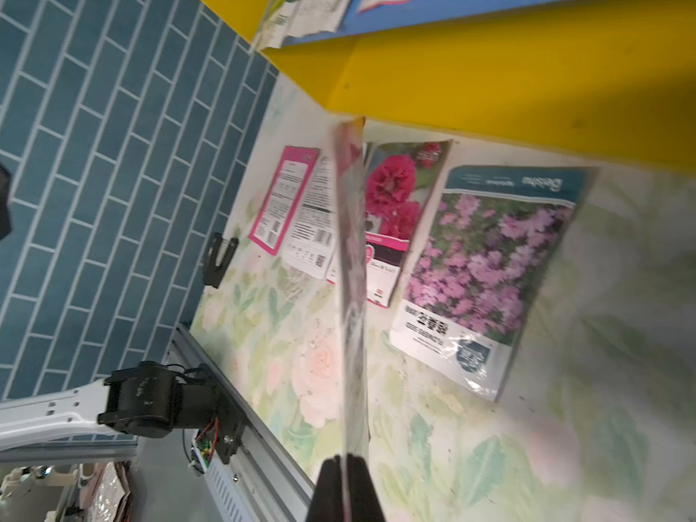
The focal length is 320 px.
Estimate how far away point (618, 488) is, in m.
0.18
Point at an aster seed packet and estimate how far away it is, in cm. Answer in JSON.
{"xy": [505, 209], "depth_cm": 27.0}
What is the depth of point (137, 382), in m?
0.43
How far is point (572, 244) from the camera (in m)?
0.23
